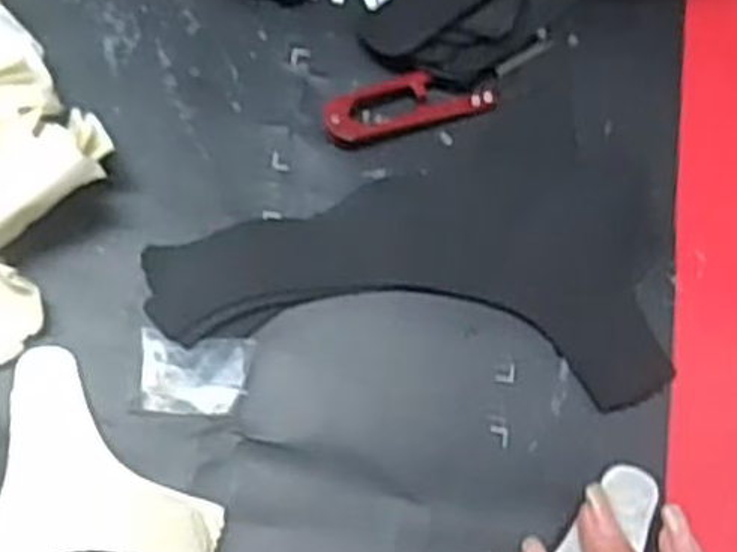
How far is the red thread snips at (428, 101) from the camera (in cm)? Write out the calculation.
Edge pixels: (322, 112), (546, 45)
Actual size: about 9.4 cm
Apparent size = sqrt((546 - 322)^2 + (112 - 45)^2) = 234 px
Focal length: about 1060 px
Distance from the camera = focal length * actual size / apparent size = 1060 * 9.4 / 234 = 42.6 cm
